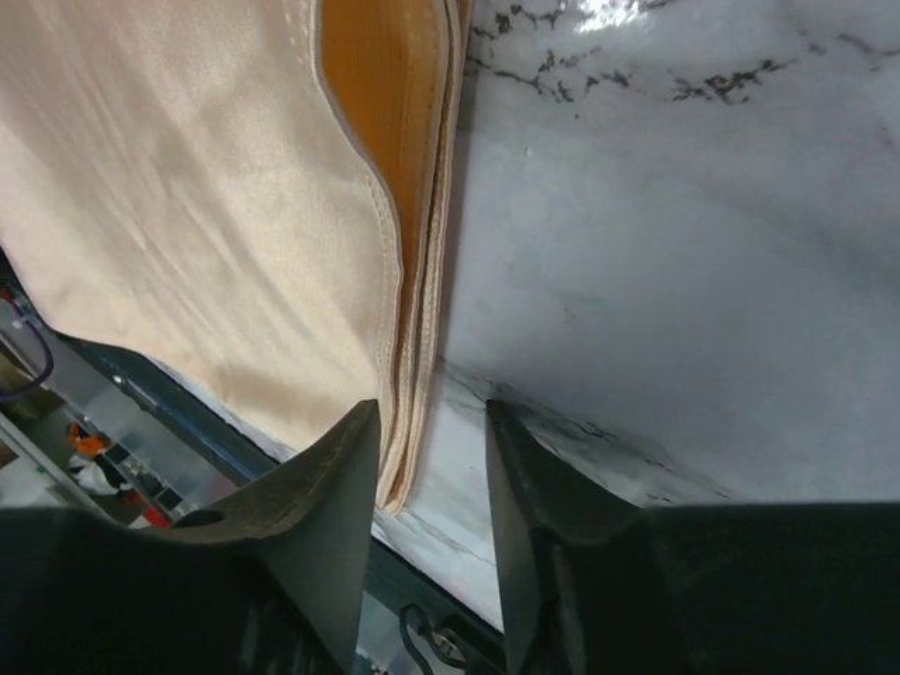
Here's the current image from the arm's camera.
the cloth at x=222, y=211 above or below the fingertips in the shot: above
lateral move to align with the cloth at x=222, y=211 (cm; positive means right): -6
